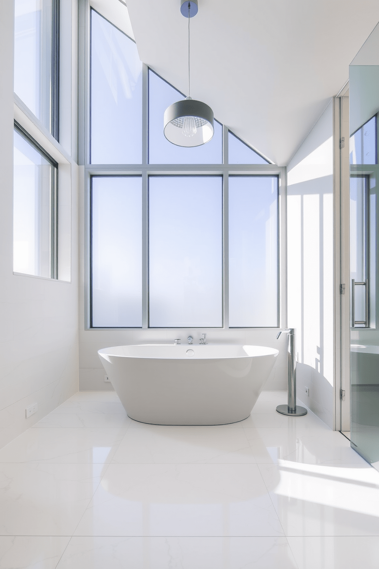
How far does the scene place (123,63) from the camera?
4086 millimetres

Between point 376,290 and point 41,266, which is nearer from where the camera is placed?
point 376,290

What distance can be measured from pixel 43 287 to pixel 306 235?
242 cm

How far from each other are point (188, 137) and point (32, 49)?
1.85 meters

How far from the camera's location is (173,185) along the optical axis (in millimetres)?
4098

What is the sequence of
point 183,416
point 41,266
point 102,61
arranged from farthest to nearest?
point 102,61, point 41,266, point 183,416

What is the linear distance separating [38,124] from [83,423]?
247cm

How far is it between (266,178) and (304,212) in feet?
3.05

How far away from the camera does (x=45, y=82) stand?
3475 mm

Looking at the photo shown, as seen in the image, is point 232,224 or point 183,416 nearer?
point 183,416

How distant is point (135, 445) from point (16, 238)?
183 cm

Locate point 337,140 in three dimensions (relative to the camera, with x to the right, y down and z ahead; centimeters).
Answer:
(113, -110, 273)

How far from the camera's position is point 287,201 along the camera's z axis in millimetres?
4051

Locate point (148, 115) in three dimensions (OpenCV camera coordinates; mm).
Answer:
(-470, -1932, 4090)

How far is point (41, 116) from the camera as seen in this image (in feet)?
11.0

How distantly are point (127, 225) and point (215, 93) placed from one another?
1635 mm

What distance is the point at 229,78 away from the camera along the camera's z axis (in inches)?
121

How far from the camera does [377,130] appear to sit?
6.68ft

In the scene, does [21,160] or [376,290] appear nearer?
[376,290]

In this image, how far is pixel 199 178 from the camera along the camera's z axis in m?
4.11

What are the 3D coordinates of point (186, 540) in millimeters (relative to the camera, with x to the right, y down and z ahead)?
(-13, 1042, 1457)

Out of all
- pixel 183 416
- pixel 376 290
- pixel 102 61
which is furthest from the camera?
pixel 102 61

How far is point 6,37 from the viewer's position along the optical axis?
245 centimetres
